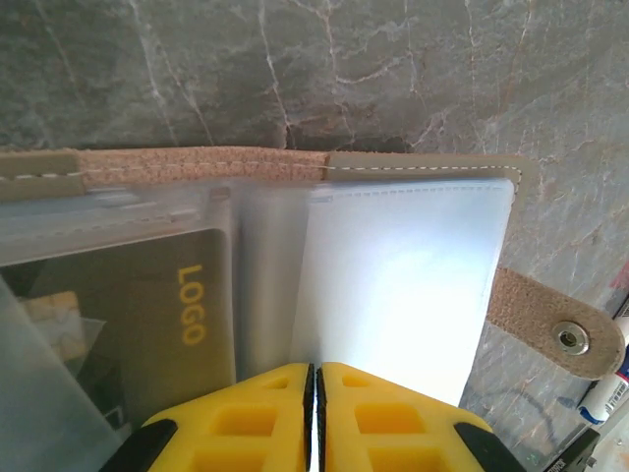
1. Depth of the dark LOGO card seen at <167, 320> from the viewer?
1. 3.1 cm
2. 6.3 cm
2
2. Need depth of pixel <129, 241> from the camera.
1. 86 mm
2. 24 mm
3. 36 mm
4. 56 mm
4
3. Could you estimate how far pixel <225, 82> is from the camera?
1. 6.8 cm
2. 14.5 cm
1
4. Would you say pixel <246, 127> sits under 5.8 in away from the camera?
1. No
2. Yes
2
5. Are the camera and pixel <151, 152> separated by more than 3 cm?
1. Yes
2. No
1
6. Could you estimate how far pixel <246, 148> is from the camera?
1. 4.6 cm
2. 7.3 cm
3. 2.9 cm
2
